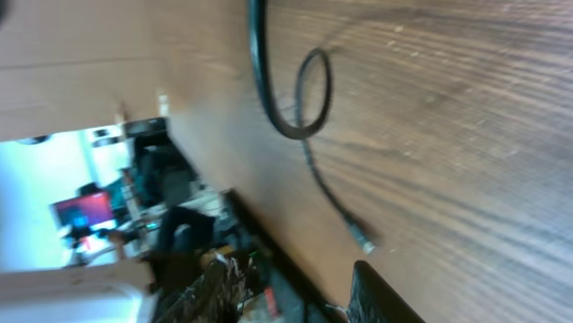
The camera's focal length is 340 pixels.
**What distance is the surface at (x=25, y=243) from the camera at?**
329.7 centimeters.

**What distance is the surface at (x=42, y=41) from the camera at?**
71.3 centimeters.

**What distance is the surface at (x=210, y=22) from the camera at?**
47.3 centimeters.

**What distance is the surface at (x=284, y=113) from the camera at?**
35.3 centimeters.

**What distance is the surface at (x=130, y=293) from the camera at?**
34.2 centimeters.

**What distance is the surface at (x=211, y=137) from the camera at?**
59.1 centimeters.

